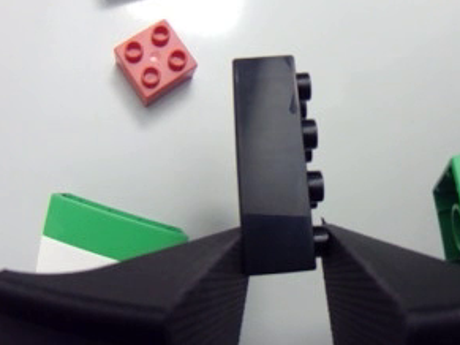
The true width of the long black plastic duplo brick is 2.2 cm.
The estimated length of the long black plastic duplo brick is 7.1 cm.
The camera sees the long black plastic duplo brick at a depth of 11.3 cm.
